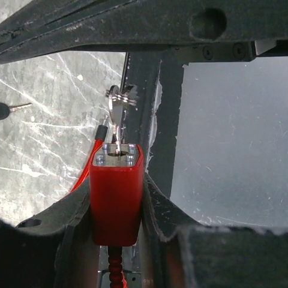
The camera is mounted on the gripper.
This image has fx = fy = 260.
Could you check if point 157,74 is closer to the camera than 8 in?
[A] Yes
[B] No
[B]

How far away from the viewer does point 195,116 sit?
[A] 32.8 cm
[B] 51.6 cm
[B]

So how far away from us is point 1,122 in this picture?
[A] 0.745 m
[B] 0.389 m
[B]

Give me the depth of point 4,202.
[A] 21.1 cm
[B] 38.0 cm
[B]

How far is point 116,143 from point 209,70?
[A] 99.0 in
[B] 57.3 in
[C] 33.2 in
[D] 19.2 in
[D]

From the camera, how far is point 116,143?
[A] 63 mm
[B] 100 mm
[B]

